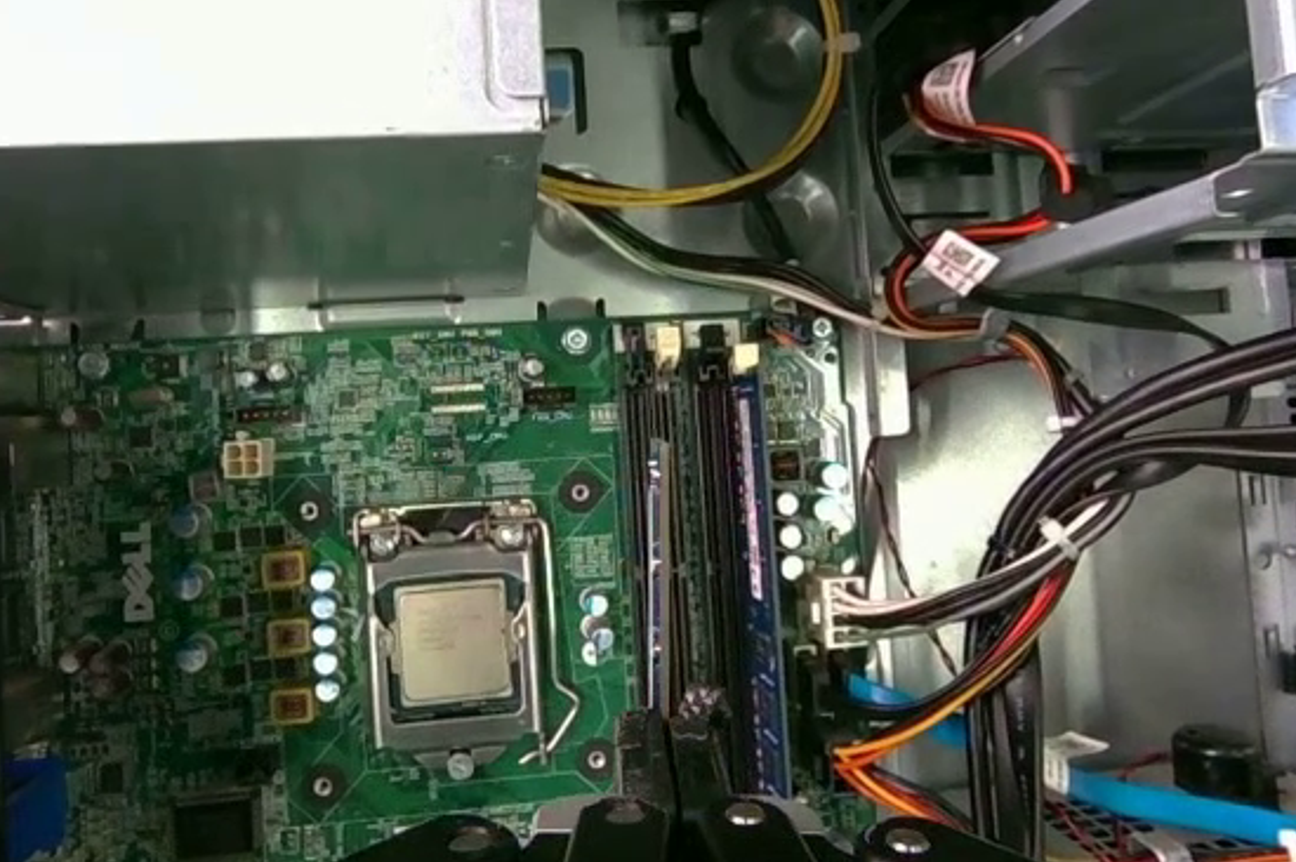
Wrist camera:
Is the claim 'the silver power supply is not on the right side of the photo' correct?
=> yes
For the processor to be kept by the crop, which half of the frame should be trimmed off, left or right?
=> right
In the camera's view, which way would the silver power supply need to slide to line up with the processor: left or right?
=> right
If the processor were perfectly sharp in this shot, would any blur on the silver power supply come from it being behind the focus or in front of the focus?
=> in front of the focus
With a gradient filter shading the lower part of the frame, which of the processor or the silver power supply receives heavier shading?
=> the processor
